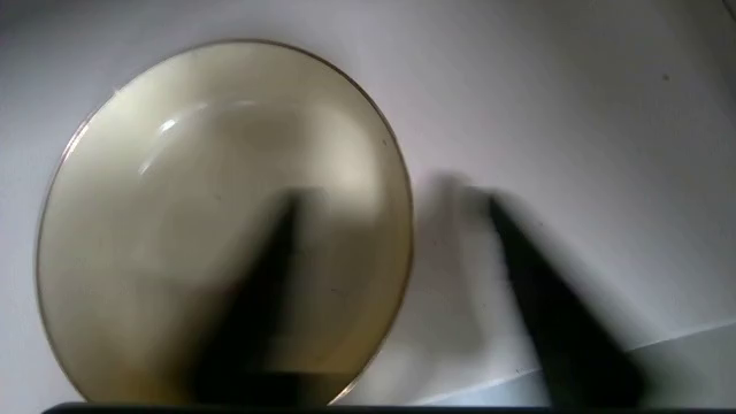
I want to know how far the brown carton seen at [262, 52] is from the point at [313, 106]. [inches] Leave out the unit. can't see any brown carton
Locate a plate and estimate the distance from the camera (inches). [224, 219], 6 in
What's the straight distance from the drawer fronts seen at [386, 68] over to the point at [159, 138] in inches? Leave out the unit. not found
